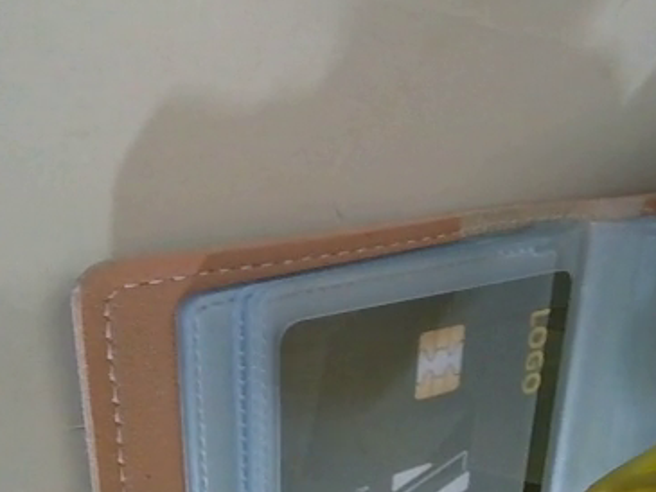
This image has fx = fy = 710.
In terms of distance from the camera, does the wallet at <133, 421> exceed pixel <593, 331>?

No

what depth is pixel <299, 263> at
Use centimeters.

Roughly 9.6cm.

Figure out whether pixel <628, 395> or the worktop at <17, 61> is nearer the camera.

It's the worktop at <17, 61>.

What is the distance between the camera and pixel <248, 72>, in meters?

Roughly 0.091m from the viewpoint.

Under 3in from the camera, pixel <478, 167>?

No

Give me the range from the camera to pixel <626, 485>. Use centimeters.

I'd estimate 11.1cm.

